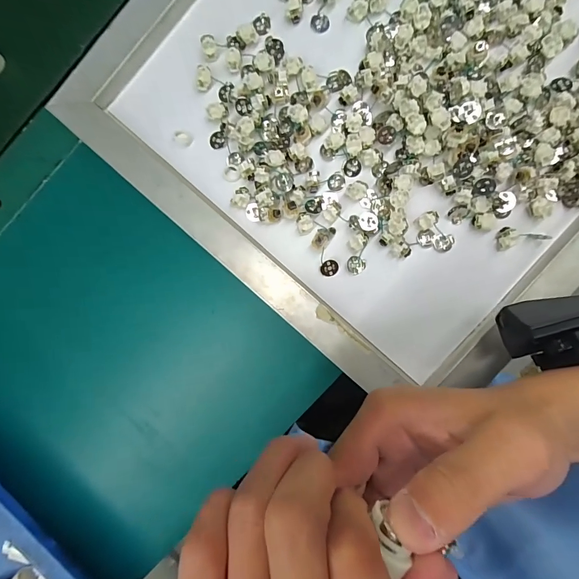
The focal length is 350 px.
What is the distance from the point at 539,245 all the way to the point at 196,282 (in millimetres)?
382

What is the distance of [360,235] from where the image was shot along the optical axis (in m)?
0.286

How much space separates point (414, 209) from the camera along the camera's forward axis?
29.7 centimetres

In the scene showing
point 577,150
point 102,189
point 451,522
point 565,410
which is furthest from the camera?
point 102,189

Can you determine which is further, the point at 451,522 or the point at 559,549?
the point at 559,549

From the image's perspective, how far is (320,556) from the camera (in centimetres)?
11.0

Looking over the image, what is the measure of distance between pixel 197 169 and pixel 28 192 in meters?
0.159

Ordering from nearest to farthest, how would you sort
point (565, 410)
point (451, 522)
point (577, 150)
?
point (451, 522), point (565, 410), point (577, 150)

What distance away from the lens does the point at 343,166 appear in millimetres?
297

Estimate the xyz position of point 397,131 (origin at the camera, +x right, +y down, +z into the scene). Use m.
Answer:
(0.086, -0.126, 0.284)

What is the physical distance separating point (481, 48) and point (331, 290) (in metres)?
0.221

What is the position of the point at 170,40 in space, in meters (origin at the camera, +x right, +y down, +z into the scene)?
(-0.097, -0.204, 0.290)

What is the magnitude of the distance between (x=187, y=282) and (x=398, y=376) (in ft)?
0.995

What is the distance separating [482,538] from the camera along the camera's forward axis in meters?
0.209

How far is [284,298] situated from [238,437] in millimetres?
310

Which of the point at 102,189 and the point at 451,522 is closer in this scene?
the point at 451,522

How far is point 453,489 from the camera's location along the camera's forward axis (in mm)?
123

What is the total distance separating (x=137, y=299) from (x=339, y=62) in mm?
334

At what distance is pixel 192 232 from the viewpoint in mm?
288

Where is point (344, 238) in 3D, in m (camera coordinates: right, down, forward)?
(0.046, -0.043, 0.297)

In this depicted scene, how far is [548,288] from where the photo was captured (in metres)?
0.266

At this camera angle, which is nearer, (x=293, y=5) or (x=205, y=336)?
(x=293, y=5)

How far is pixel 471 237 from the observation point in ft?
0.958
